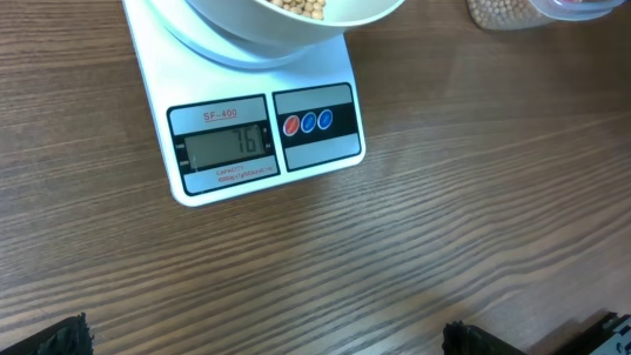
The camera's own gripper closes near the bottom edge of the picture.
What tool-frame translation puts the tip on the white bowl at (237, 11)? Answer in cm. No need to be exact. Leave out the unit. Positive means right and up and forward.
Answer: -2, +8, +14
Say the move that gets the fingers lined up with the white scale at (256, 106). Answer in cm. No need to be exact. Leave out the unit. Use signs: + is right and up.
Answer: -1, +2
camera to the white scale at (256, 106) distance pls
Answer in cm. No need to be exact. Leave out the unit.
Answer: 25
